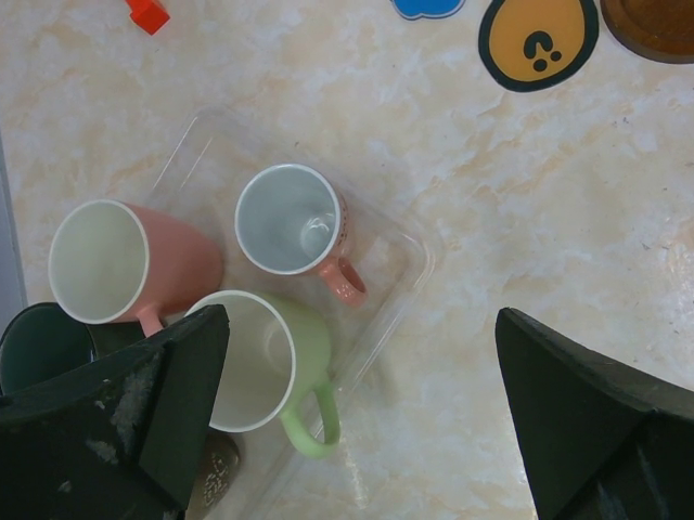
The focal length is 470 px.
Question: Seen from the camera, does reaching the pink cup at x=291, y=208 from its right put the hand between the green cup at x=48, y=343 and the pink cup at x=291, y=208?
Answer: no

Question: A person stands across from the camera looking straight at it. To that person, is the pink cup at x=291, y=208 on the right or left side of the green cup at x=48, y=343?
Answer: left

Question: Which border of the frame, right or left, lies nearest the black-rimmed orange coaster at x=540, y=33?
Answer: right

